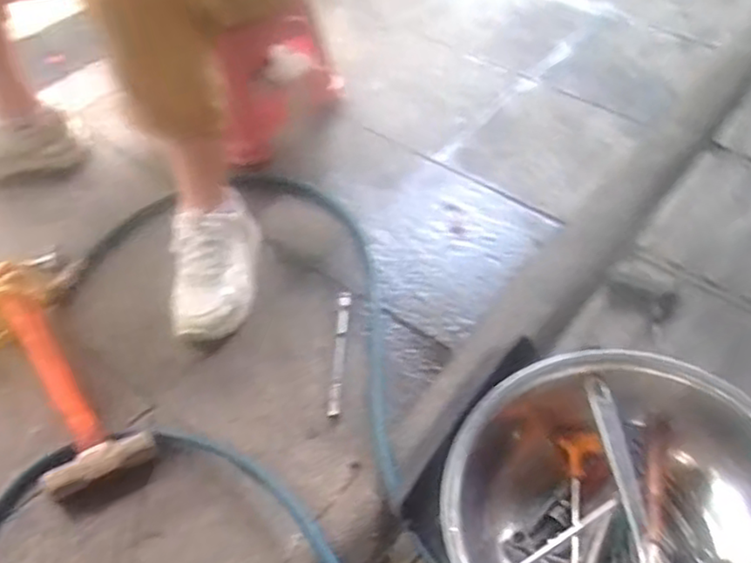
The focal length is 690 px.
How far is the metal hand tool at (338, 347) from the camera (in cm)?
94.0
